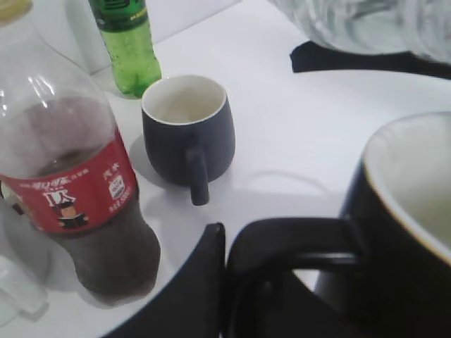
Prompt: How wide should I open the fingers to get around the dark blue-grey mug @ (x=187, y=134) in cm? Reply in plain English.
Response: Looks like 8.5 centimetres.

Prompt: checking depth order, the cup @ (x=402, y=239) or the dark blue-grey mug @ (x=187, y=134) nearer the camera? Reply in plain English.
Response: That's the cup.

